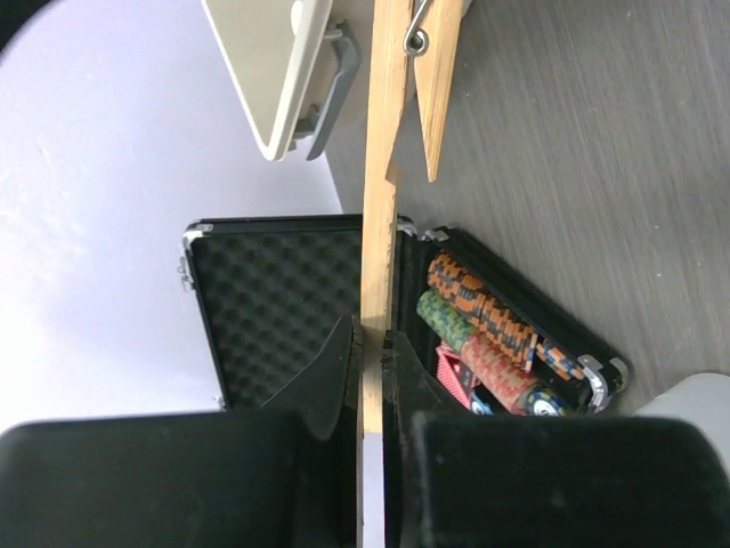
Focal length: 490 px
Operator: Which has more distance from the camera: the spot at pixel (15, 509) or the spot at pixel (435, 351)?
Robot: The spot at pixel (435, 351), by depth.
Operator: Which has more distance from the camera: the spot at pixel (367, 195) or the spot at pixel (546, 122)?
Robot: The spot at pixel (546, 122), by depth.
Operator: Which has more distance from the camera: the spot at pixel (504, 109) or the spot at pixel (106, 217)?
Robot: The spot at pixel (106, 217), by depth.
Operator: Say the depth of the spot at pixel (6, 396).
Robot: It's 56.5 centimeters away.
